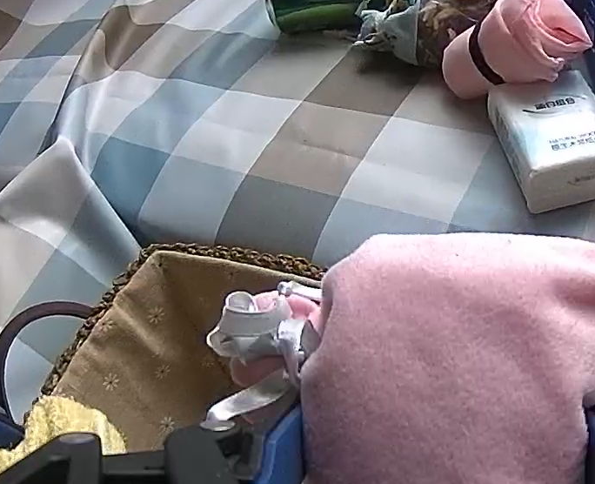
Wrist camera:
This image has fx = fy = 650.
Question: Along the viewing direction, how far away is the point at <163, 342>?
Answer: 34.9 cm.

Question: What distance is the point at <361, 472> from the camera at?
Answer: 11.2 cm.

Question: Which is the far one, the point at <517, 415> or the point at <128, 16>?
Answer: The point at <128, 16>.

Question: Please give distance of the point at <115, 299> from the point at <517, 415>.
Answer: 26.5 cm.

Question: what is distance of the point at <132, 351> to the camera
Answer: 33.6 cm.

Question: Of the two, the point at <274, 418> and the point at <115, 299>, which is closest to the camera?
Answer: The point at <274, 418>.

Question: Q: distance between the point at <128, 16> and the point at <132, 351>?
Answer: 34.3 cm.

